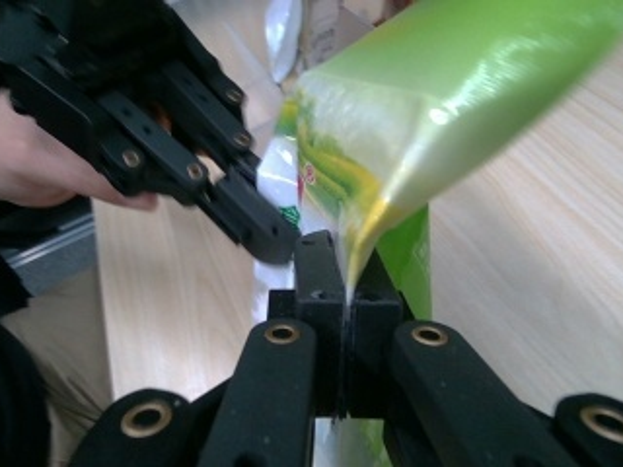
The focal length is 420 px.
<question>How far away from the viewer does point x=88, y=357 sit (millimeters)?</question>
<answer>362 millimeters</answer>
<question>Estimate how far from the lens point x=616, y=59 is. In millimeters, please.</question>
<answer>320 millimeters</answer>
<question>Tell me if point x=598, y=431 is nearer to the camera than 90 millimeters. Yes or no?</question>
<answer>yes</answer>
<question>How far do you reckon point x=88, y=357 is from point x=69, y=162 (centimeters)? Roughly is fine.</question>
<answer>24 centimeters</answer>
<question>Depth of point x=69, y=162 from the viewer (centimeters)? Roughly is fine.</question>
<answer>19 centimeters</answer>
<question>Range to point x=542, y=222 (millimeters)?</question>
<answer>254 millimeters</answer>
